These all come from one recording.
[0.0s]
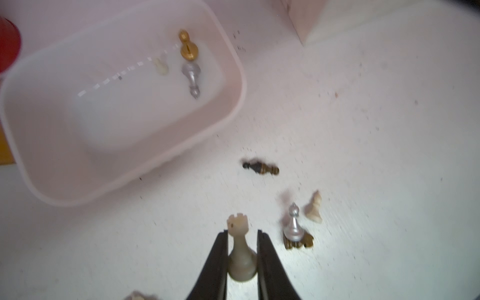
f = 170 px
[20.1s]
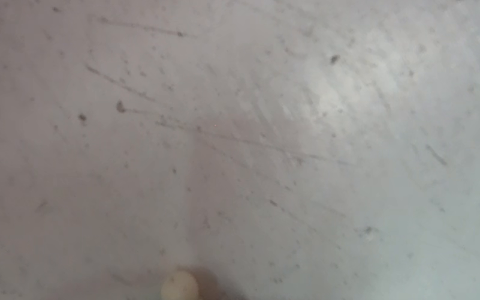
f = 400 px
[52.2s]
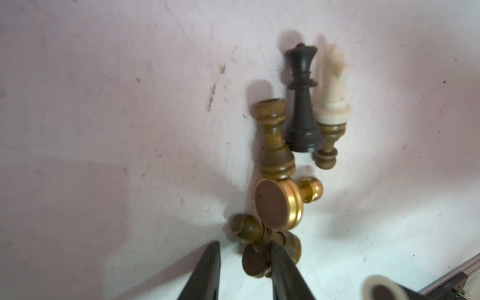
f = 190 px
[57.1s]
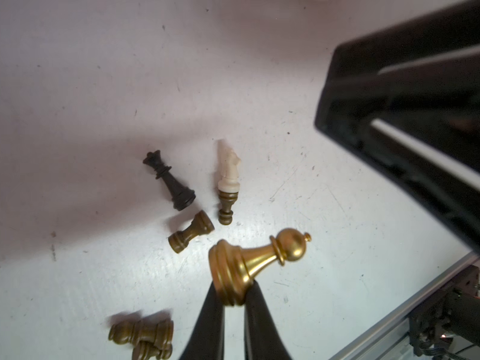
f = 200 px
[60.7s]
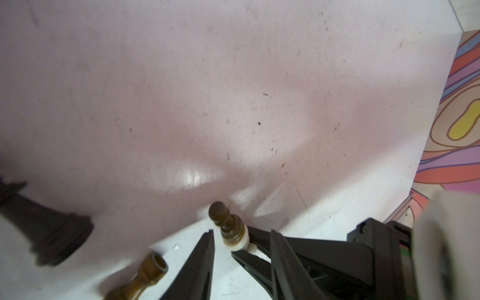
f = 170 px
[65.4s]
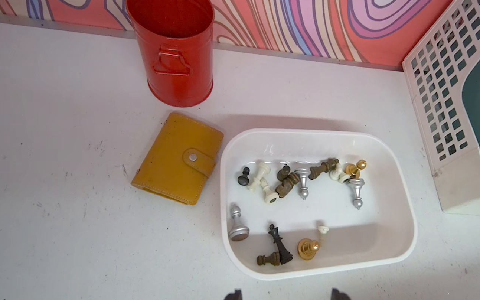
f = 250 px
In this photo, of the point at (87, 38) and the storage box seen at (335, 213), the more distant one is the point at (87, 38).
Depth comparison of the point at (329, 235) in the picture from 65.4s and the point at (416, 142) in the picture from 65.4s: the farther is the point at (416, 142) in the picture from 65.4s.
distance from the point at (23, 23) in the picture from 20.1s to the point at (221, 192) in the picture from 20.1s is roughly 1.9 inches
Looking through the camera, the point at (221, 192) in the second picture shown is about 3.4 inches away.
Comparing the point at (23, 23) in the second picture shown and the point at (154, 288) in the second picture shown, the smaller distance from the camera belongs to the point at (23, 23) in the second picture shown.
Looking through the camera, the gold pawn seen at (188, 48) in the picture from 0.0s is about 9.4 inches away.
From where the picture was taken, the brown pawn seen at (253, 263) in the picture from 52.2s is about 3.9 inches away.
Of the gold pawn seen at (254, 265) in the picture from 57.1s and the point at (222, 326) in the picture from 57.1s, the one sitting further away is the gold pawn seen at (254, 265) in the picture from 57.1s.
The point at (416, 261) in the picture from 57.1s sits 12.2 inches from the camera.
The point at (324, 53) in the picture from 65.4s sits 19.5 inches from the camera.
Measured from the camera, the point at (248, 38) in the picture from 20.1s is 2.9 inches away.
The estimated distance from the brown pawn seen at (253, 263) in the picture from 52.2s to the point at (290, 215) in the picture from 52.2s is 1.5 inches.
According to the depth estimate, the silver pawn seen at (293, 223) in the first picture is 8.5 inches from the camera.
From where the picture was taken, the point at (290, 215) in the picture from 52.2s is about 3.2 inches away.
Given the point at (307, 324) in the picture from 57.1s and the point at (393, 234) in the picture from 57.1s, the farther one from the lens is the point at (393, 234) in the picture from 57.1s.
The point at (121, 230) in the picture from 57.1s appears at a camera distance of 5.4 inches.
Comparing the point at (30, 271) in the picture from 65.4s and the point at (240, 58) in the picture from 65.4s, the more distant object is the point at (240, 58) in the picture from 65.4s.
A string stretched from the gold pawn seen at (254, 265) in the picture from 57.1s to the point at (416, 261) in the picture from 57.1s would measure 13.6 inches.
